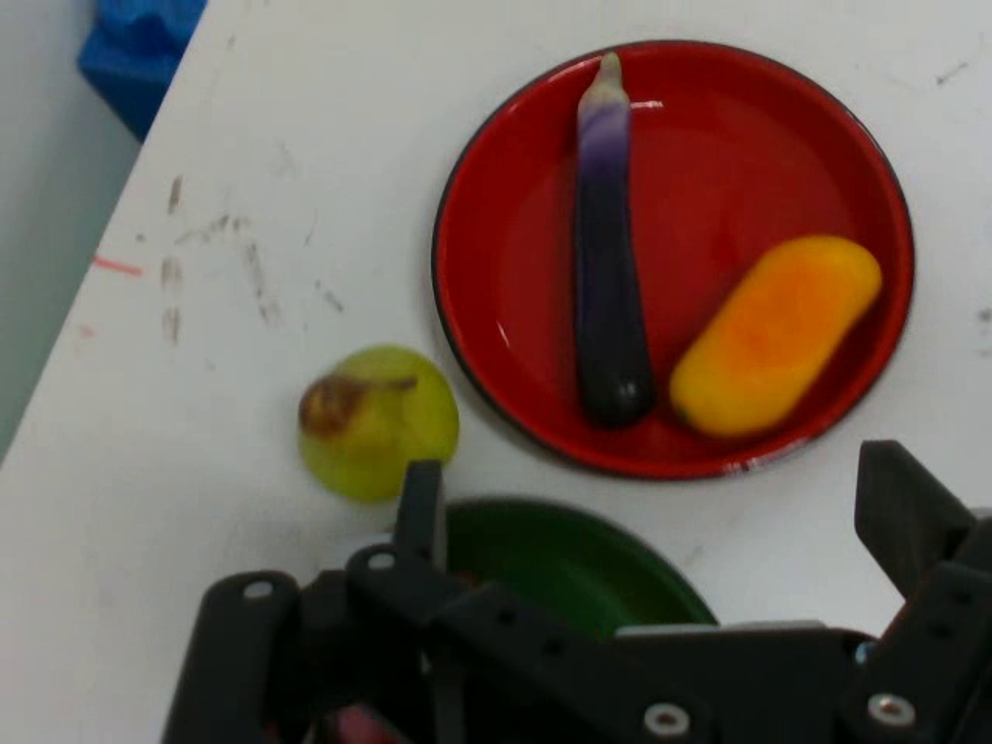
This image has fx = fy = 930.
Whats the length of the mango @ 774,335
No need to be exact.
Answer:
0.12 m
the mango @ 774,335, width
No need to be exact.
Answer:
0.06 m
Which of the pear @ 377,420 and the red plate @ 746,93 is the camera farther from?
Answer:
the red plate
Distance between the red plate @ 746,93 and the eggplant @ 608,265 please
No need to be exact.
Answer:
0.14 m
